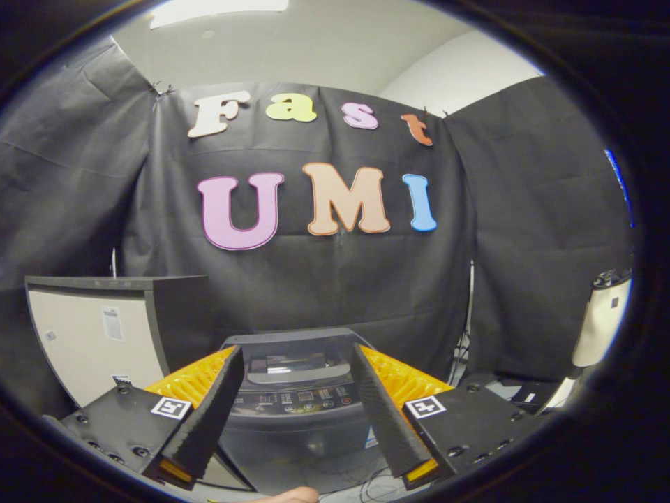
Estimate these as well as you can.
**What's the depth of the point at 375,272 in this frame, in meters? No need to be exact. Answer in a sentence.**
The point at 375,272 lies at roughly 0.79 m from the camera.

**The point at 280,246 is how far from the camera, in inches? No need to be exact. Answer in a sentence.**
The point at 280,246 has a depth from the camera of 27 in.

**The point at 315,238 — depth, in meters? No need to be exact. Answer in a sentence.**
Looking through the camera, the point at 315,238 is about 0.72 m away.

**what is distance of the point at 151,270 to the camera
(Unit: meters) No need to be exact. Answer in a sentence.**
Measured from the camera, the point at 151,270 is 0.50 m away.

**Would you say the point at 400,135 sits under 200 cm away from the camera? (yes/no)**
yes

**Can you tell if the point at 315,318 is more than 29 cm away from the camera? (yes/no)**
yes

